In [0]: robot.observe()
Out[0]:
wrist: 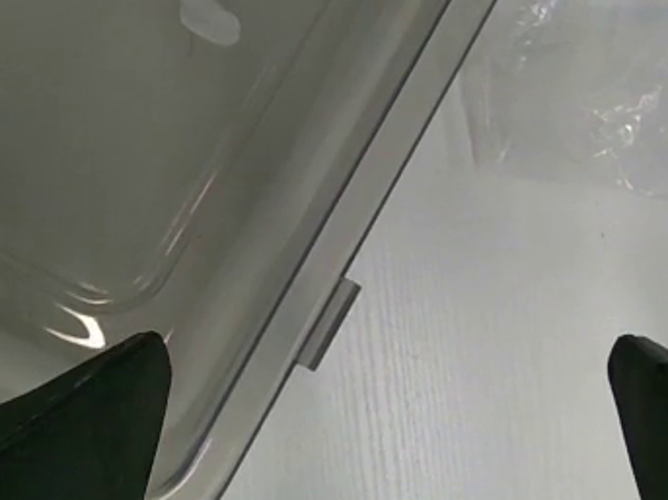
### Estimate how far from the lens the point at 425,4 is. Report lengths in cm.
36.3 centimeters

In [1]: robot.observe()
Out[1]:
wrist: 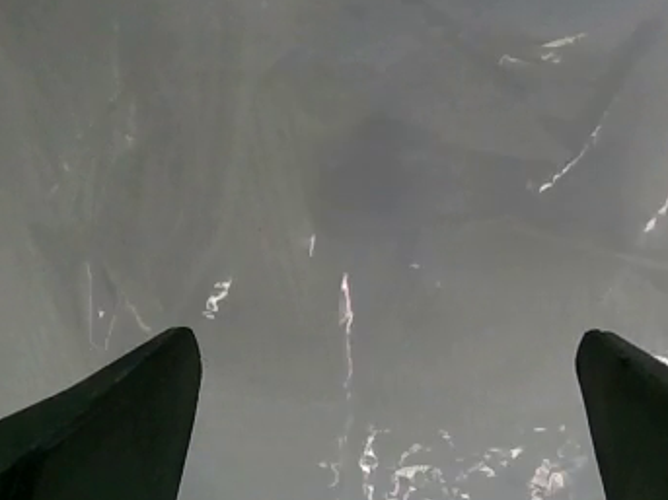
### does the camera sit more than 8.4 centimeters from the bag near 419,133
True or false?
true

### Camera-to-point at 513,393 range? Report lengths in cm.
20.3 centimeters

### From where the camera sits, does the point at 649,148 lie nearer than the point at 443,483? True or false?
true

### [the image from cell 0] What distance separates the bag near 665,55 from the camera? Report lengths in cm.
37.9 centimeters

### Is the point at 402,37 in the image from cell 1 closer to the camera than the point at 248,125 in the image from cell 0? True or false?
true

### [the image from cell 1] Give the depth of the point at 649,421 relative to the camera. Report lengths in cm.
11.1 centimeters

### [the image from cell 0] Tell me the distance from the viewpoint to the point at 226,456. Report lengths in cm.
26.5 centimeters

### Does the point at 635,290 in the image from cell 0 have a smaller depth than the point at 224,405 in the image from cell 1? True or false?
false

